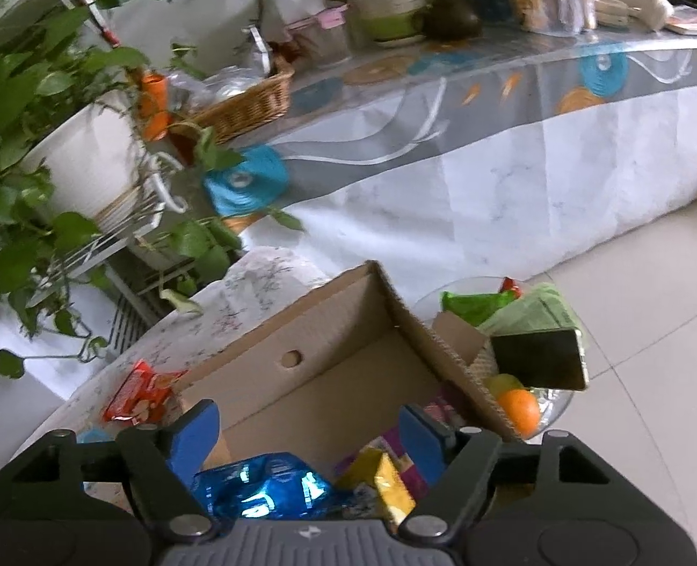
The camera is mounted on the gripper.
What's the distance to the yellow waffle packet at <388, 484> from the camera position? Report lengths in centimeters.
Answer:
That's 21.5 cm.
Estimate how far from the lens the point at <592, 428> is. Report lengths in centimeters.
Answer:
47.9 cm from the camera.
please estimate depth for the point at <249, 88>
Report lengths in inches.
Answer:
Around 18.1 in.
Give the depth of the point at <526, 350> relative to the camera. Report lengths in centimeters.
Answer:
Depth: 45.9 cm.
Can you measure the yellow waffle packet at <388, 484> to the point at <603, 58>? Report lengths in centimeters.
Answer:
It comes to 63.3 cm.
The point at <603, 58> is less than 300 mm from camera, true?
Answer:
No.
